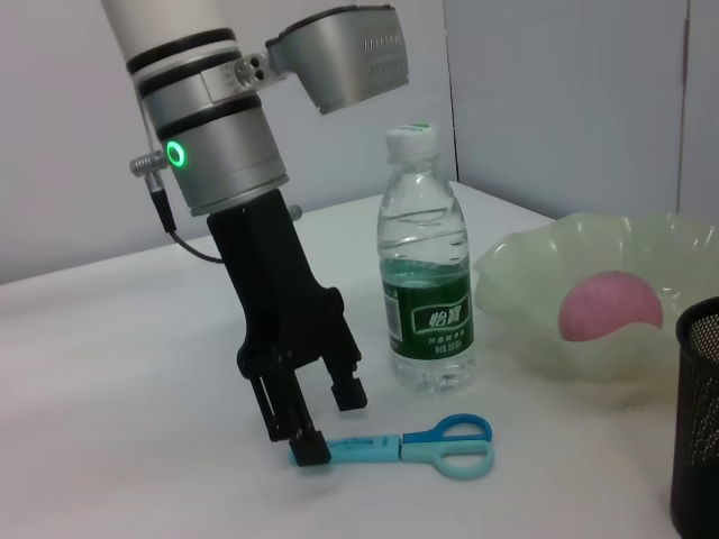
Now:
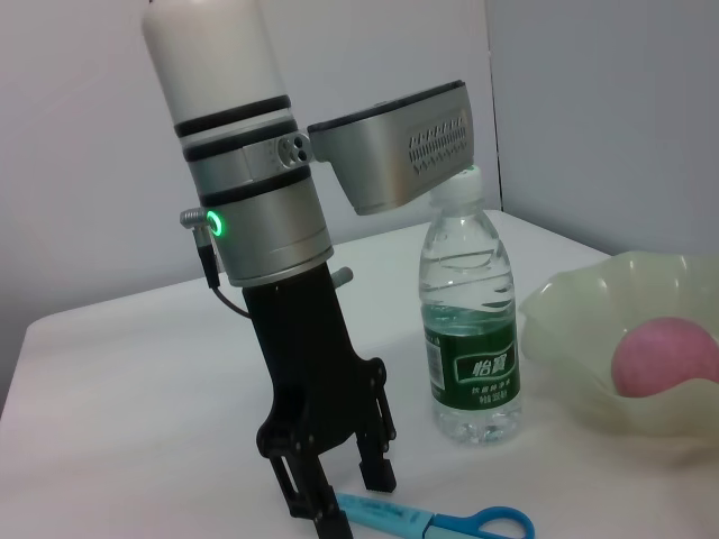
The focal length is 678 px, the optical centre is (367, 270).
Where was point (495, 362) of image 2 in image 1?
[450, 313]
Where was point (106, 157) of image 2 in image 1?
[61, 125]
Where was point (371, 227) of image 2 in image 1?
[330, 197]
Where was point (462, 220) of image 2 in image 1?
[418, 178]
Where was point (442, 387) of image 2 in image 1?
[399, 339]
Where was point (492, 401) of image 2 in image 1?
[447, 350]
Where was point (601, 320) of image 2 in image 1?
[550, 278]
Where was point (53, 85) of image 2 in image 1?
[6, 51]
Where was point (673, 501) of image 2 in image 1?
[614, 436]
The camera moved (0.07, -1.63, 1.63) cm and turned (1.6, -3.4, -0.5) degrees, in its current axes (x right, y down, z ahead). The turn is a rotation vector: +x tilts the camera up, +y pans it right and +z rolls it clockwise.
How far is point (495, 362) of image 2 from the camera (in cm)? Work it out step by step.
Same point in image 1: (450, 313)
Lens distortion: small
Corrected for the turn = (450, 313) rotated by (-1.6, 3.4, 0.5) degrees = (491, 333)
Shift in y = 333 - 362 = -29 px
Pixels from centre = 333 - 270 = 63 px
Depth = (focal length * move down - pixels from centre * move ahead) / shift = (678 * (-1.63) - 63 * 1.63) / (-29) = (-1105.14 - 102.69) / (-29) = -1207.83 / (-29) = 41.6 cm
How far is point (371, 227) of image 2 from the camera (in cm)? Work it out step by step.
Same point in image 1: (330, 197)
Lens distortion: small
Corrected for the turn = (330, 197) rotated by (-1.6, 3.4, 0.5) degrees = (371, 216)
Shift in y = 216 - 227 = -11 px
Pixels from centre = 216 - 270 = -54 px
Depth = (focal length * move down - pixels from centre * move ahead) / shift = (678 * (-1.63) - (-54) * 1.63) / (-11) = (-1105.14 - (-88.02)) / (-11) = -1017.12 / (-11) = 92.5 cm
